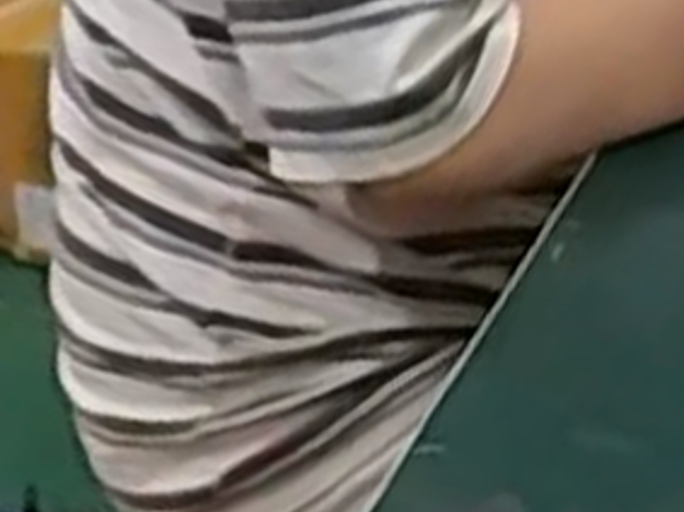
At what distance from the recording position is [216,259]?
90.2cm

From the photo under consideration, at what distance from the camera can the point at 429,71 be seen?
709 millimetres

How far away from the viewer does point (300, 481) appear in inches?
35.29

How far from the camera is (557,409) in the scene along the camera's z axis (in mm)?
578

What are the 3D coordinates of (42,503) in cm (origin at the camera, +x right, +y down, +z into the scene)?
(-25.7, 21.5, 171.4)

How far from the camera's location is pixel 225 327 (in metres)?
0.91

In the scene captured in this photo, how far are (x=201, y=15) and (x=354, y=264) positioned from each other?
130mm

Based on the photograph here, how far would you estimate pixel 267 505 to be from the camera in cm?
90.8

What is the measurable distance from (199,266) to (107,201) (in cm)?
6.0

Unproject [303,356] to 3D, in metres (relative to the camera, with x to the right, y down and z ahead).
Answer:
(-0.018, 0.046, 0.903)

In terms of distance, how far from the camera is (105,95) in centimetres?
91.9

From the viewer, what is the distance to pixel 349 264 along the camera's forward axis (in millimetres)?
890

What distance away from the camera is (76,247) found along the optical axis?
961mm

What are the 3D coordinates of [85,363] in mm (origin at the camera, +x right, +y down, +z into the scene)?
(-123, 53, 961)

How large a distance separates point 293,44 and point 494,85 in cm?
7.7
